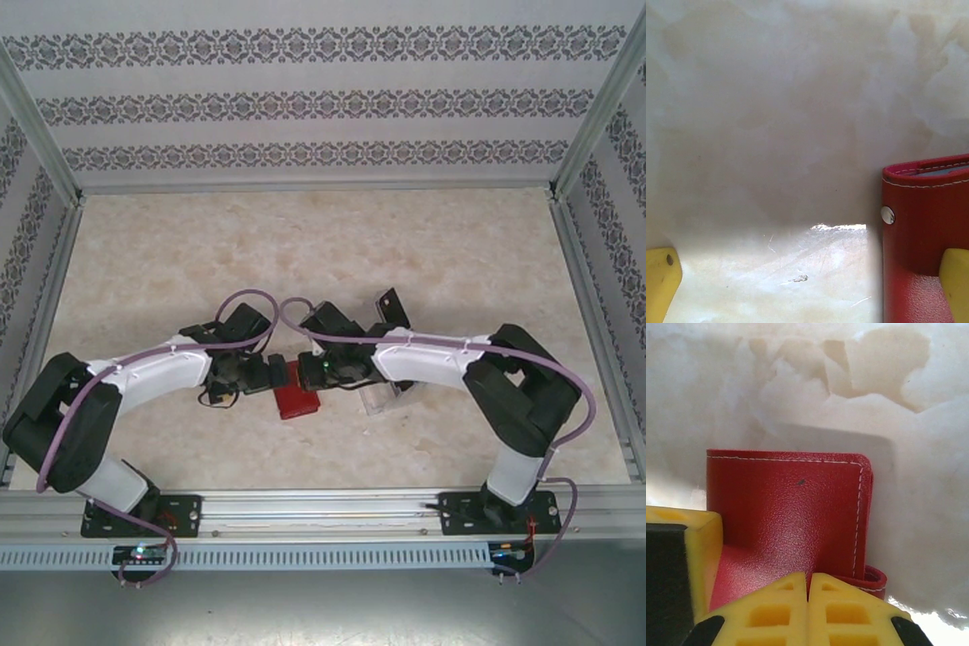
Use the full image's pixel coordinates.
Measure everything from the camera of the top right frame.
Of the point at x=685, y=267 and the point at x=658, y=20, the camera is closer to the point at x=658, y=20.
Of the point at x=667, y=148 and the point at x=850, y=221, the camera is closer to the point at x=667, y=148.
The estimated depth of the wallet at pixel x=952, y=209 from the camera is 8.7 cm.
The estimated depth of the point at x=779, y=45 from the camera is 8.0 cm.
